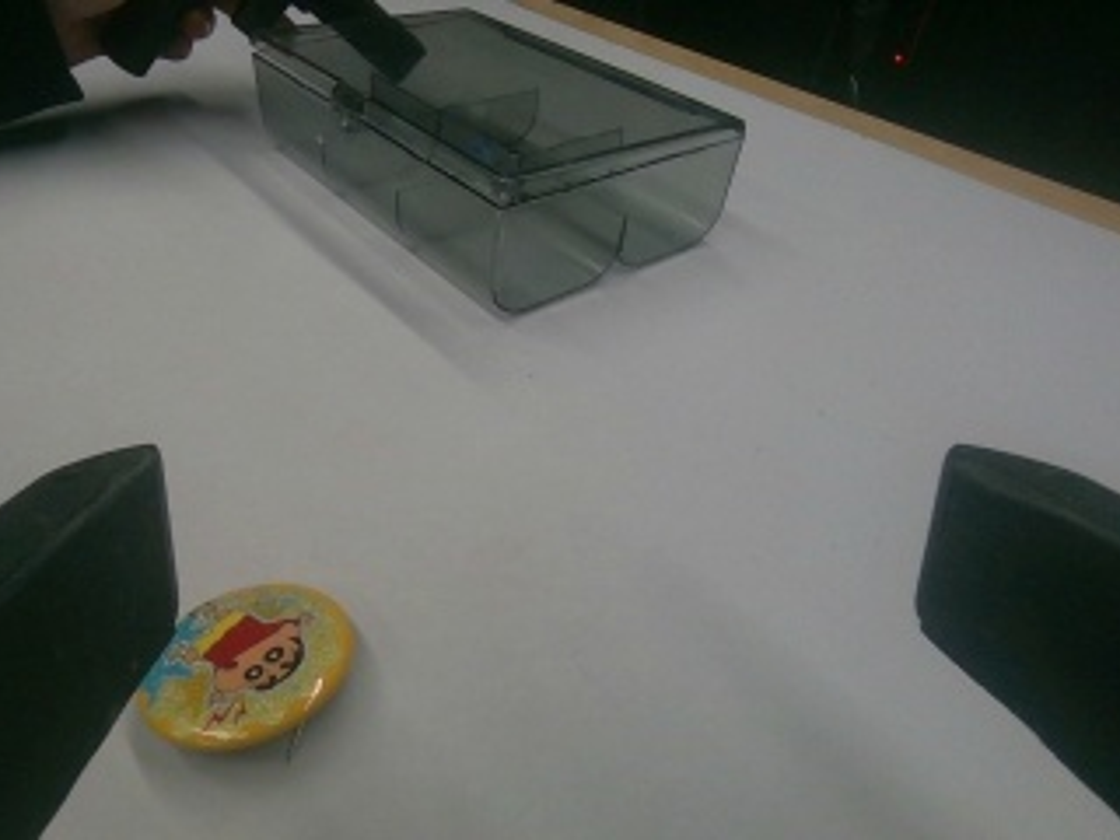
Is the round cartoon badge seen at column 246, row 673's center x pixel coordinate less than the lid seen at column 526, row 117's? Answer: yes
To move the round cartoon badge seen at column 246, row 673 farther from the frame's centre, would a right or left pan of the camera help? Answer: right
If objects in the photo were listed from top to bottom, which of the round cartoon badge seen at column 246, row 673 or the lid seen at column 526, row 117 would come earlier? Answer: the lid
